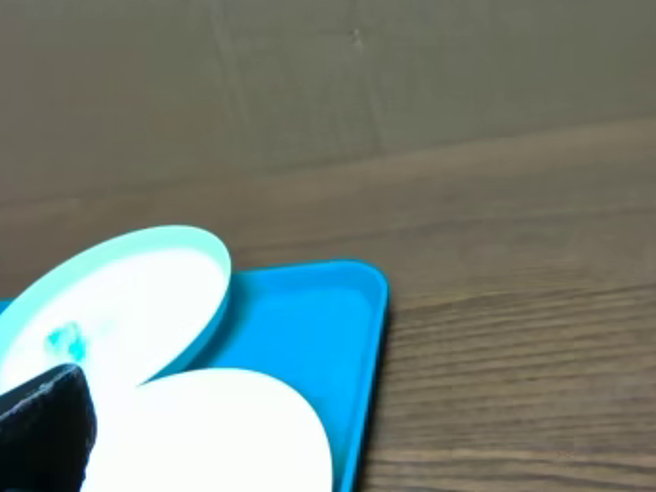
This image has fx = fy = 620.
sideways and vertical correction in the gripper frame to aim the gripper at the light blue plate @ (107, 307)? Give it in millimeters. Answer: 216 millimeters left; 220 millimeters down
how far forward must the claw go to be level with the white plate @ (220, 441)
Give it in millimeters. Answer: ~174 millimeters
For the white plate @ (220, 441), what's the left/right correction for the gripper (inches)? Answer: 3.6 inches left
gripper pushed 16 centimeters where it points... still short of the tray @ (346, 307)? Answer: yep
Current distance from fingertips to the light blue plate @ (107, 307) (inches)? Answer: ~17.3 inches
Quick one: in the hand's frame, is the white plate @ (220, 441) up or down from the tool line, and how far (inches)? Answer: 8.0 inches down
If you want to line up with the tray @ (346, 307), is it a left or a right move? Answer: left
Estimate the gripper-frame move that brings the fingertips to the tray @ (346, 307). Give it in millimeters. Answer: 29 millimeters left; 189 millimeters down; 276 millimeters forward
